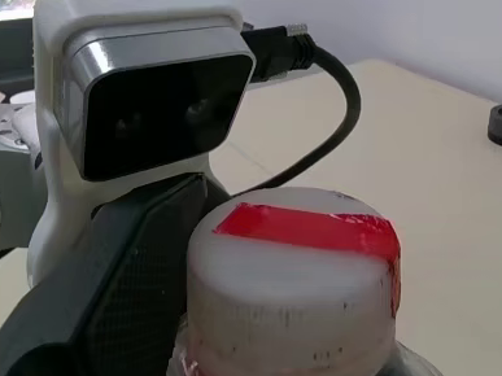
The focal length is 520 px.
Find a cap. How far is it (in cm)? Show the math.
Pixel: (295, 270)
Opposite edges: (188, 296), (397, 296)
Size in pixels = 397 − 188 = 209 px
Physical size ≈ 3.5 cm
Distance from the camera = focal length × physical size ÷ size in pixels = 520 × 3.5 ÷ 209 = 8.7 cm
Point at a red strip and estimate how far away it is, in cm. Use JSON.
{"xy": [363, 234], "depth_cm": 9.2}
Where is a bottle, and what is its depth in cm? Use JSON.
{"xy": [288, 361], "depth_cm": 8.3}
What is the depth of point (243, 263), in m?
0.083
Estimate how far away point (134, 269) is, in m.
0.069
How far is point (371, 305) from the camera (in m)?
0.083
